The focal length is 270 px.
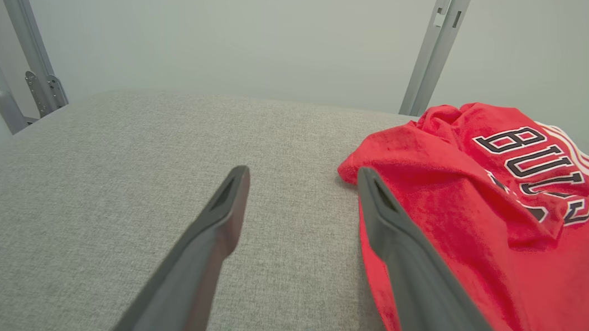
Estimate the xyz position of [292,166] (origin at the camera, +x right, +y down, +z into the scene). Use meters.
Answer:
(-0.002, 0.001, 0.281)

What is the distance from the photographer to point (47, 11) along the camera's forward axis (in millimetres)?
632

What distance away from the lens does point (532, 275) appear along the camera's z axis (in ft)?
0.63

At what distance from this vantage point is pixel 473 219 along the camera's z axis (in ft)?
0.59

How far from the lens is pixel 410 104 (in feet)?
2.39

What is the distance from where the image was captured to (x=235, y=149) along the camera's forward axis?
0.30 metres

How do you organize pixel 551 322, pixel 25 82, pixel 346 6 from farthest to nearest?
1. pixel 25 82
2. pixel 346 6
3. pixel 551 322

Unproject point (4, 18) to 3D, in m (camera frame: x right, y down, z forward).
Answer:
(-0.719, -0.366, 0.615)

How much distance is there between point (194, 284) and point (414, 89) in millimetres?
757

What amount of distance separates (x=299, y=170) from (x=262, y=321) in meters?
0.14

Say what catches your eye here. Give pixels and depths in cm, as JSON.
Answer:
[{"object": "garment", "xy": [493, 215], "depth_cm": 19.1}]

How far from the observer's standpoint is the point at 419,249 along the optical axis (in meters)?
0.07

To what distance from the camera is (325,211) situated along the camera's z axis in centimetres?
23.5

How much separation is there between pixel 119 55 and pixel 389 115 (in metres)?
0.69

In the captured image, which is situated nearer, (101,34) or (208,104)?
(208,104)

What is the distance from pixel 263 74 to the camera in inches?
27.60

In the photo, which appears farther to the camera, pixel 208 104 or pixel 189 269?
pixel 208 104

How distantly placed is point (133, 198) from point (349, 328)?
0.647 feet
